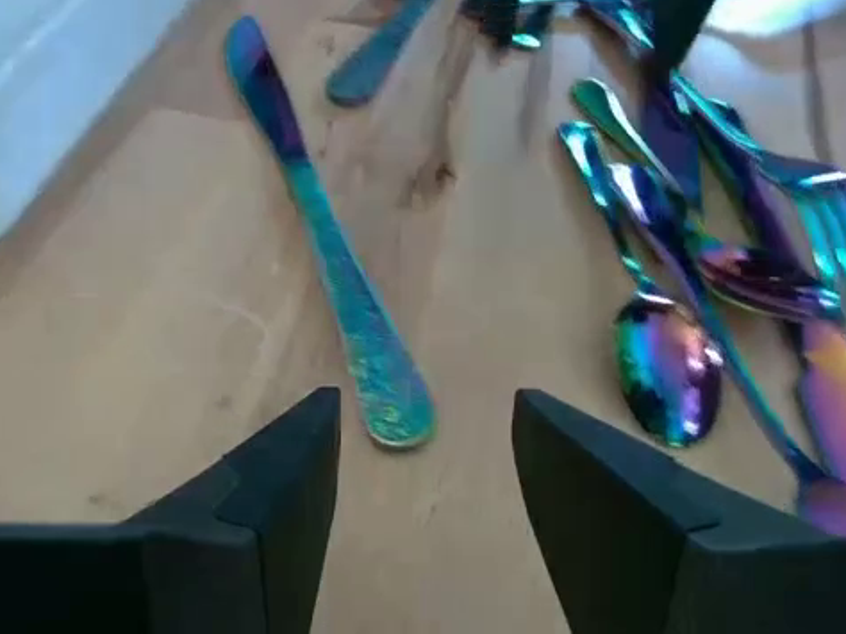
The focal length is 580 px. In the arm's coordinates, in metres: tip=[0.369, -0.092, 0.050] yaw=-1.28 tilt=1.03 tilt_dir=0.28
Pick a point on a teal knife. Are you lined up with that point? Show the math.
Teal knife: at (397, 402)
Where the gripper would land if lowered straight down: (398, 508)
Offset right in the picture ≈ 0.001 m
Offset up in the picture ≈ 0.028 m
Picture right, in the arm's axes = (cos(yaw), sin(yaw)) = (cos(-1.28), sin(-1.28)) = (0.287, -0.958)
Picture up, in the arm's axes = (-sin(yaw), cos(yaw)) = (0.958, 0.287)
Move = offset right * picture right + offset up * picture up = 0.001 * (0.287, -0.958) + 0.028 * (0.958, 0.287) = (0.027, 0.007) m
New position = tip + move = (0.369, -0.092) + (0.027, 0.007) = (0.396, -0.085) m
Distance to move = sqrt(0.027^2 + 0.007^2) = 0.028 m
Lined up (within 0.02 m)? 0.028 >= 0.02, so no
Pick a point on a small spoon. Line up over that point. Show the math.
Small spoon: at (670, 363)
Where the gripper would land if lowered straight down: (398, 508)
Offset right in the picture ≈ 0.075 m
Offset up in the picture ≈ 0.036 m
Picture right, in the arm's axes = (cos(yaw), sin(yaw)) = (cos(-1.28), sin(-1.28)) = (0.287, -0.958)
Picture up, in the arm's axes = (-sin(yaw), cos(yaw)) = (0.958, 0.287)
Move = offset right * picture right + offset up * picture up = 0.075 * (0.287, -0.958) + 0.036 * (0.958, 0.287) = (0.056, -0.062) m
New position = tip + move = (0.369, -0.092) + (0.056, -0.062) = (0.425, -0.154) m
Distance to move = sqrt(0.056^2 + (-0.062)^2) = 0.084 m
Lined up already (within 0.02 m)? 0.084 >= 0.02, so no
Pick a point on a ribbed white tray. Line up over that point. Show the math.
Ribbed white tray: at (11, 63)
Where the gripper would land if lowered straight down: (398, 508)
Offset right in the picture ≈ -0.126 m
Offset up in the picture ≈ 0.131 m
Picture right, in the arm's axes = (cos(yaw), sin(yaw)) = (cos(-1.28), sin(-1.28)) = (0.287, -0.958)
Picture up, in the arm's axes = (-sin(yaw), cos(yaw)) = (0.958, 0.287)
Move = offset right * picture right + offset up * picture up = -0.126 * (0.287, -0.958) + 0.131 * (0.958, 0.287) = (0.089, 0.158) m
New position = tip + move = (0.369, -0.092) + (0.089, 0.158) = (0.458, 0.066) m
Distance to move = sqrt(0.089^2 + 0.158^2) = 0.181 m
Lined up already (within 0.02 m)? 0.181 >= 0.02, so no
